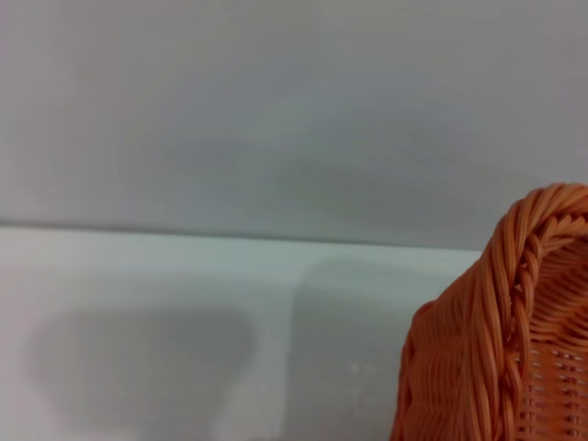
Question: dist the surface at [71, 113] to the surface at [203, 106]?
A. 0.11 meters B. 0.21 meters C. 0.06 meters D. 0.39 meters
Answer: C

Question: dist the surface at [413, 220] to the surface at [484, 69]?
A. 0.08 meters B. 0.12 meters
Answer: B

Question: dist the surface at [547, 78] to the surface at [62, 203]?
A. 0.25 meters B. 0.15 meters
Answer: A

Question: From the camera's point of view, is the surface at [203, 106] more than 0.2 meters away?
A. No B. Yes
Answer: B

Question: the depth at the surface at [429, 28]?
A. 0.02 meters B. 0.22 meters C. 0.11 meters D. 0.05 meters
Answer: B

